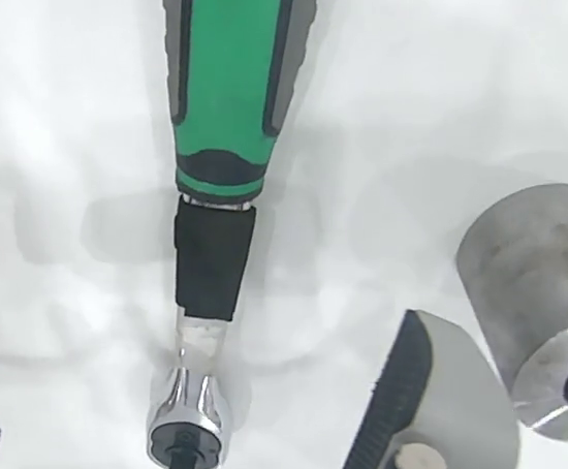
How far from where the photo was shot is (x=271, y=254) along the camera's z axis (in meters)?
0.15

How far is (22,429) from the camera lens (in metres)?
0.20

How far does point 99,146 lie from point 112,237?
0.096 ft

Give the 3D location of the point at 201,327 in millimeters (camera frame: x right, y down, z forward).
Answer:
(-25, 29, 146)

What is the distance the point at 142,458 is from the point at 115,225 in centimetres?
12.1

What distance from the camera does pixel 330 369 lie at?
17.5 cm

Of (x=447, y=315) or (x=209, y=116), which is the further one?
(x=447, y=315)

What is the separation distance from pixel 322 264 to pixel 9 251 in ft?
0.33

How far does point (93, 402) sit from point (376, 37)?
0.17 m

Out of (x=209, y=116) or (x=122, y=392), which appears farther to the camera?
(x=122, y=392)

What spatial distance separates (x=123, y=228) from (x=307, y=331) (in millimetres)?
69

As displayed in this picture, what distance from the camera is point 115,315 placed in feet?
0.54

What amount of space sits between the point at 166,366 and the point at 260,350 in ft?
0.12

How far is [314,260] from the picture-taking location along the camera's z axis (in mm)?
152

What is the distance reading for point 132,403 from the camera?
7.46 inches

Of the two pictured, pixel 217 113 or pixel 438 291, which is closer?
pixel 217 113

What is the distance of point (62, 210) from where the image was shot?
0.14 m

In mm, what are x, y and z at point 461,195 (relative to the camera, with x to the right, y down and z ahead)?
(45, -9, 140)

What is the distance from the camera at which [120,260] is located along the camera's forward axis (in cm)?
15.4

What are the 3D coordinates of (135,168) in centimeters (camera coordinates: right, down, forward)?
(-4.2, -1.8, 13.8)

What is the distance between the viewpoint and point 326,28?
120 mm
